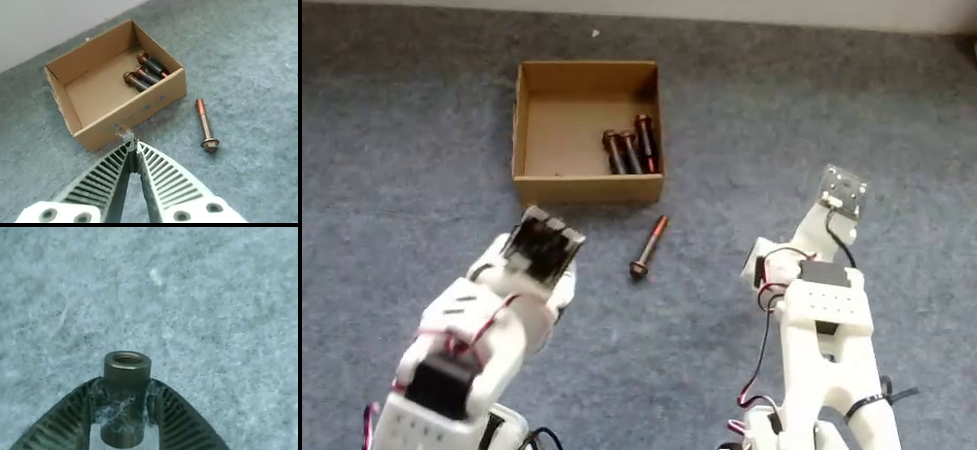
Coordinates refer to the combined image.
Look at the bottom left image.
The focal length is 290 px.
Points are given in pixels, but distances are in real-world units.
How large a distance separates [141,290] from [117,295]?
13mm

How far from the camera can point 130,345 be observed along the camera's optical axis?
6.12 inches

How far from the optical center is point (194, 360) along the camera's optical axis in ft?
0.500

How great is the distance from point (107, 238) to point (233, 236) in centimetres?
6.6

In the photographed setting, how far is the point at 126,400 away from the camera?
0.358 feet

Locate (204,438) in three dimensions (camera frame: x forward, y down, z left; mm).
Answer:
(91, 31, -17)

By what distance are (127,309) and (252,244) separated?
71mm

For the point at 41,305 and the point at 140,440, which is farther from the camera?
the point at 41,305

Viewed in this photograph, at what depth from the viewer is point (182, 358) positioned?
0.502 feet

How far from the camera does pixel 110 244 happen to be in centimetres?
15.4

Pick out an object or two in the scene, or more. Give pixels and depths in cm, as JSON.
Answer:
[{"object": "dark sleeve", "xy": [127, 370], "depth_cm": 10.6}]

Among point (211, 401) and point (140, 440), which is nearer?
point (140, 440)

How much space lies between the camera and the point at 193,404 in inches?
6.05

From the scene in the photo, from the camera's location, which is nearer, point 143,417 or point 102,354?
point 143,417

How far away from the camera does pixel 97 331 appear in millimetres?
157

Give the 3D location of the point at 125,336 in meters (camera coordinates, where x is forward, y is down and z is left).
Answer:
(0.156, -0.001, 0.012)

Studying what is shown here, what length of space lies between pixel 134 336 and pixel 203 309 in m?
0.039

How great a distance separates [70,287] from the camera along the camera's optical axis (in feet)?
0.518
